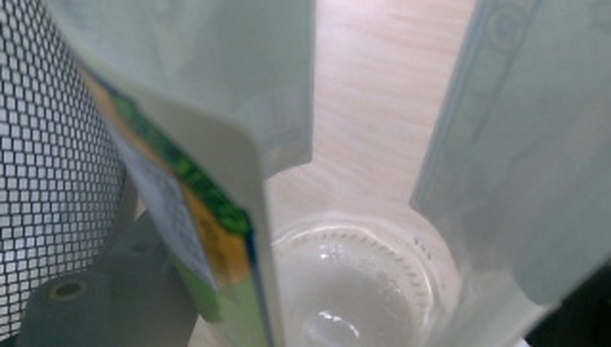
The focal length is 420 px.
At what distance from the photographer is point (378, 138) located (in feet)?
0.656

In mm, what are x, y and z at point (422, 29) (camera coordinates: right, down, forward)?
(69, -85, 246)

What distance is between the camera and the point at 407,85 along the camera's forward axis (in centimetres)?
21.9

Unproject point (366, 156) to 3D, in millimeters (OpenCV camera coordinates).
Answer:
(29, -8, 195)

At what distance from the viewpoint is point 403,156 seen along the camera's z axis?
0.194m

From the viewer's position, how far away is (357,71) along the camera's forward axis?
22.8 cm

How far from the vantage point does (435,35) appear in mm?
242

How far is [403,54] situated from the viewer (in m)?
0.234

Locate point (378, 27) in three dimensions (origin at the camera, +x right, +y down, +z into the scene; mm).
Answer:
(44, -88, 251)

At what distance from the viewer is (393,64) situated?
0.230m

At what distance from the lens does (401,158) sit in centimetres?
19.3

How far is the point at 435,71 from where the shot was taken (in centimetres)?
22.3
